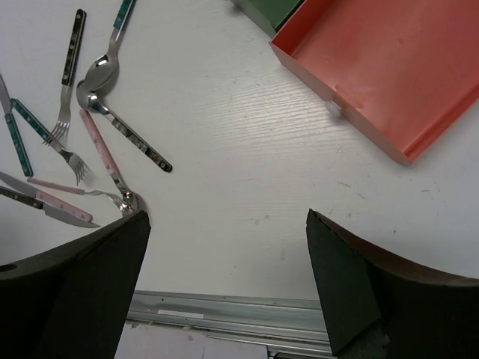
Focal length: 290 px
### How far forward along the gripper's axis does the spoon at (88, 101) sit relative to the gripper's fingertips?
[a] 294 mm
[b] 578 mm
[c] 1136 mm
[a]

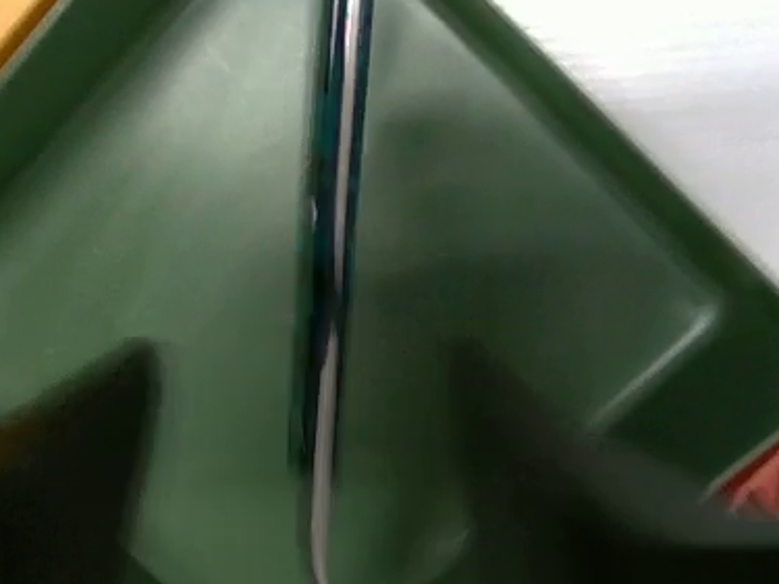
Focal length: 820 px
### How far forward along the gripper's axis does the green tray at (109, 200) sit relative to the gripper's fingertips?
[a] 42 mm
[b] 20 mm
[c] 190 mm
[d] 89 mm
[d]

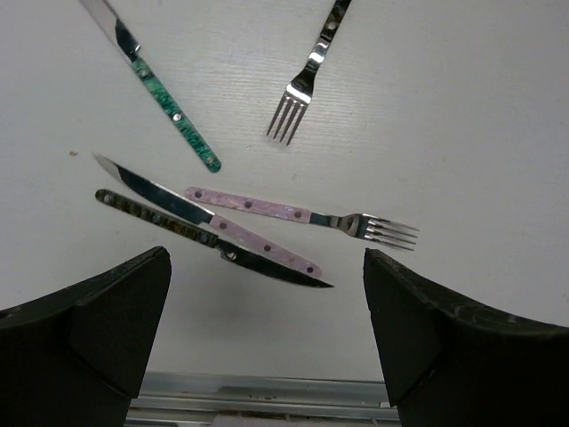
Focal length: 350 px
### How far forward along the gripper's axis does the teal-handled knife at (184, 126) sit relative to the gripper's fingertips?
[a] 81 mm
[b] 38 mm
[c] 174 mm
[c]

